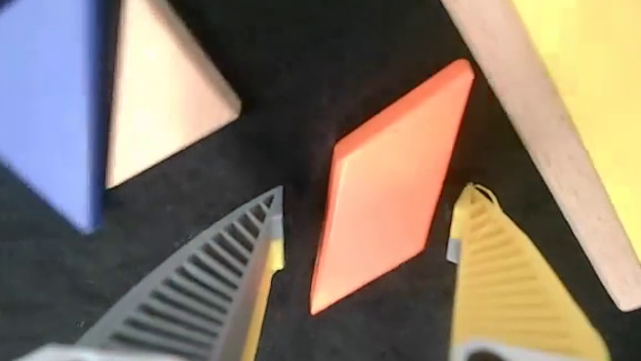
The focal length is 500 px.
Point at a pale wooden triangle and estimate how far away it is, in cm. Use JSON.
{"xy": [162, 93], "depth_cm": 9.7}
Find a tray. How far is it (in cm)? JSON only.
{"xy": [506, 54], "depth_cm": 9.9}
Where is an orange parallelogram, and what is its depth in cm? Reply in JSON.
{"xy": [389, 182], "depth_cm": 11.0}
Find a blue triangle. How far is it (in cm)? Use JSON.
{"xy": [39, 78], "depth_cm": 9.5}
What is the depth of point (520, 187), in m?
0.120
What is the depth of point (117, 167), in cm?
10.7
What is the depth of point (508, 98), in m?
0.105
